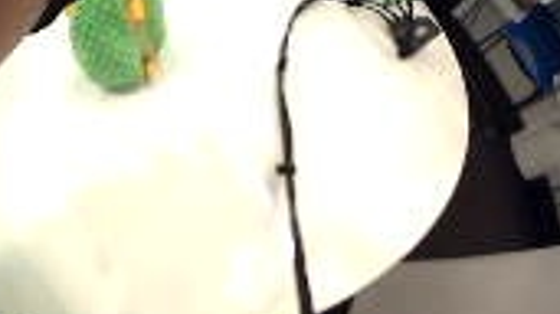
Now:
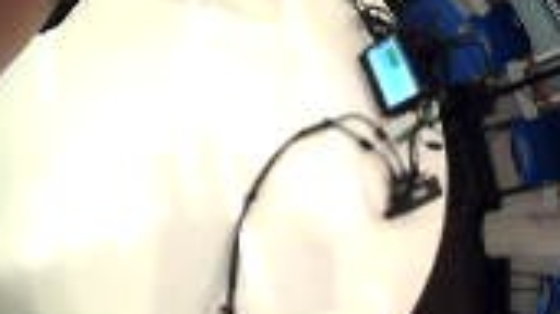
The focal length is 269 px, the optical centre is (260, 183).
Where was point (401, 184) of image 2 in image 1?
[400, 28]
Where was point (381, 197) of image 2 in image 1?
[389, 42]
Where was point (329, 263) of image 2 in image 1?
[360, 92]
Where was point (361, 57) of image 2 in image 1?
out of view
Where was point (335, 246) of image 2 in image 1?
[360, 79]
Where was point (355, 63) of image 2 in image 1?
out of view
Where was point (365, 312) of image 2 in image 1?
[419, 143]
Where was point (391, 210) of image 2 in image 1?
[402, 51]
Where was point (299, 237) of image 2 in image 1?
[320, 70]
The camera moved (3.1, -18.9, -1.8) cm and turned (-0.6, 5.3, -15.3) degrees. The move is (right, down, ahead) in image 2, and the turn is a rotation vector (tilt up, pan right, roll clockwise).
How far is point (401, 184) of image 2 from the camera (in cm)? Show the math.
In image 1: (400, 28)
Lens distortion: too large to triangulate
Depth ≈ 38.8 cm
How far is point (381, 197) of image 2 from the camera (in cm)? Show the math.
In image 1: (389, 42)
Lens distortion: too large to triangulate
Depth ≈ 39.4 cm
